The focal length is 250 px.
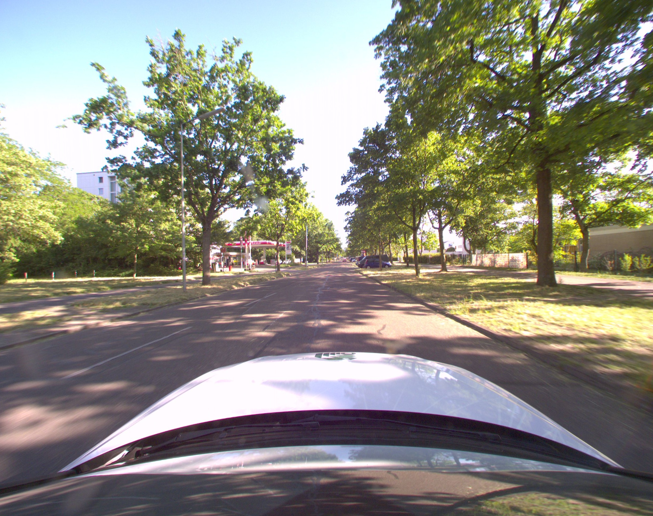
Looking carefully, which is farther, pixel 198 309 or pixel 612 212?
pixel 612 212

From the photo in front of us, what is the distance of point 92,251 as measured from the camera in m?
33.4

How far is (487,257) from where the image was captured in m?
28.2

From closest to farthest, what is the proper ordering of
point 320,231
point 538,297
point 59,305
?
point 538,297 → point 59,305 → point 320,231

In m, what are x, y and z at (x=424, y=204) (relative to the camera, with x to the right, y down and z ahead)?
(6.35, -3.40, 15.96)

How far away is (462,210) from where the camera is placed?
27397 millimetres

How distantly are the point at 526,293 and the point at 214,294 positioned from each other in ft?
46.3

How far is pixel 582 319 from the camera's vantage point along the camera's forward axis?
17.0 ft

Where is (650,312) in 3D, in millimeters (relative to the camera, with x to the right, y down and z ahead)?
(7537, 1252, 5640)

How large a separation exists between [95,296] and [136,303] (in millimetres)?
4980

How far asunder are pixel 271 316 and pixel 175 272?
1171 inches

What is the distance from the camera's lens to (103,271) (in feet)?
110

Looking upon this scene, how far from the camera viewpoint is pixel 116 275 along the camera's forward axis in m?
31.5

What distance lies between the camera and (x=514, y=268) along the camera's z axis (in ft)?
76.4

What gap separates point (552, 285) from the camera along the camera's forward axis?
9530 mm

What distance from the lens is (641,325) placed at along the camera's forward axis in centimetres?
462

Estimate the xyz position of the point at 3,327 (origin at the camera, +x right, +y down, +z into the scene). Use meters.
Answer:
(-8.64, 1.82, 6.92)

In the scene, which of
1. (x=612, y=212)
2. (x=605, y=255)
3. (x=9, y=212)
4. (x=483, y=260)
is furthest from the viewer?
(x=483, y=260)

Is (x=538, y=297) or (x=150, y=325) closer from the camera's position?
(x=150, y=325)

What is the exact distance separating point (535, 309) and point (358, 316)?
4598 millimetres

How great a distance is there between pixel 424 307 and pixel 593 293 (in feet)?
21.3

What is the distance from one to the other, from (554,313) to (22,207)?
36.2 meters

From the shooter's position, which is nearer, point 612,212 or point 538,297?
point 538,297
